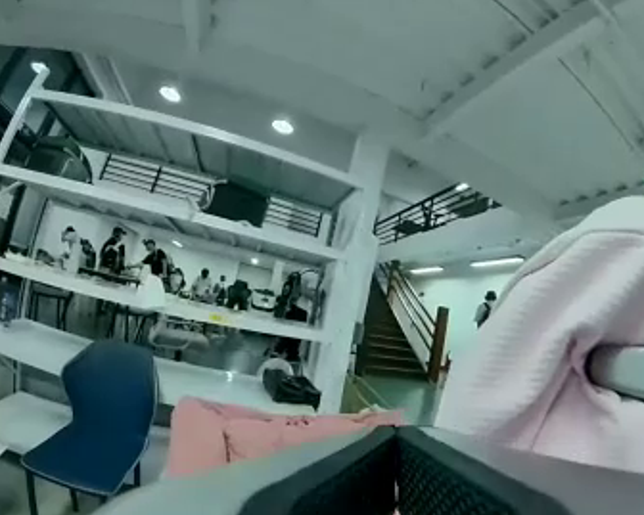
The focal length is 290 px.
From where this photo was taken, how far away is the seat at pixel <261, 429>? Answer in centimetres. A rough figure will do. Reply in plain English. Relative to the camera, the seat at pixel <261, 429> sits at a depth of 65 cm.
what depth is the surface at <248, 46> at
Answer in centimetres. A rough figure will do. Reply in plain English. The camera sees the surface at <248, 46> at a depth of 206 cm.
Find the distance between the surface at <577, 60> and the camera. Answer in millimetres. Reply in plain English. Along the camera's viewing axis, the surface at <577, 60> is 1154 mm out.
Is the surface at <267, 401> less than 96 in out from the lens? Yes
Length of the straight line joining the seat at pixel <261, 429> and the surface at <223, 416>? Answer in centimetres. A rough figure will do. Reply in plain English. A straight line from the seat at pixel <261, 429> to the surface at <223, 416> would be 10 cm long.
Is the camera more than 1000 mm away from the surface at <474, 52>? Yes
